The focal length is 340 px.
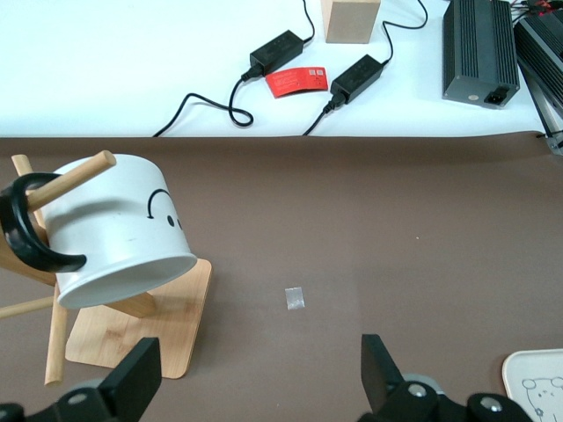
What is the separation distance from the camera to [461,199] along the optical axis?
0.57 meters

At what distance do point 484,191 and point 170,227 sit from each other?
54.1cm

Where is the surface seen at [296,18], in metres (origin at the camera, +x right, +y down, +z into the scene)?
(0.025, -0.429, 0.740)

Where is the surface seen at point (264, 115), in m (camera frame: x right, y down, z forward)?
(-0.037, -0.184, 0.629)

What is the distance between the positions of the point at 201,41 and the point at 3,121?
0.39 meters

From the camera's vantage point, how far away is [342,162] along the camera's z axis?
587 mm

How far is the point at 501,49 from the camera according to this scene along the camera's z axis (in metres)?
0.65

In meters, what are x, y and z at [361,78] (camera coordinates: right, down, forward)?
(0.146, -0.258, 0.641)

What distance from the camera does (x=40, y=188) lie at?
7.64 inches

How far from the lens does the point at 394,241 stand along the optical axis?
1.748 ft

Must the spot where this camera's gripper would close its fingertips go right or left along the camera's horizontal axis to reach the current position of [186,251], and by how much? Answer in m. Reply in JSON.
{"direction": "left", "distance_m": 0.061}

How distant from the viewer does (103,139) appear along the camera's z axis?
1.915 feet

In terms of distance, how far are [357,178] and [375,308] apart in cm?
21.3

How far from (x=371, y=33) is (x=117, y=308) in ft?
2.23

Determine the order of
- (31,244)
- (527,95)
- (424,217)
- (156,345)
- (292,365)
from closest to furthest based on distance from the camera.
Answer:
1. (156,345)
2. (31,244)
3. (292,365)
4. (424,217)
5. (527,95)

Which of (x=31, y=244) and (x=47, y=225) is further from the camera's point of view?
(x=47, y=225)

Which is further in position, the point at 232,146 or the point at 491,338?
the point at 232,146

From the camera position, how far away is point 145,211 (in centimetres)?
23.3

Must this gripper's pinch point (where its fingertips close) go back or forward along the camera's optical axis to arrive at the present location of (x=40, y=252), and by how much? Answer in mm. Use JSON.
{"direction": "forward", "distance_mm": 25}

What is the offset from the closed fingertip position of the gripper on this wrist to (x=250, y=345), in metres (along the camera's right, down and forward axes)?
(-0.036, 0.114, 0.296)

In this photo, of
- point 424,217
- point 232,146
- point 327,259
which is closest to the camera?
point 327,259

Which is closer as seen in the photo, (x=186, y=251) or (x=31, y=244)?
(x=31, y=244)

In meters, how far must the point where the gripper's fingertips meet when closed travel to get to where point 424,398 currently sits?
0.08

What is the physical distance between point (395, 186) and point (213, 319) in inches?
14.12

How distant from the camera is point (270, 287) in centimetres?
49.3

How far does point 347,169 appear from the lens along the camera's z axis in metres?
0.58

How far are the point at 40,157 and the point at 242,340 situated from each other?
1.484 ft
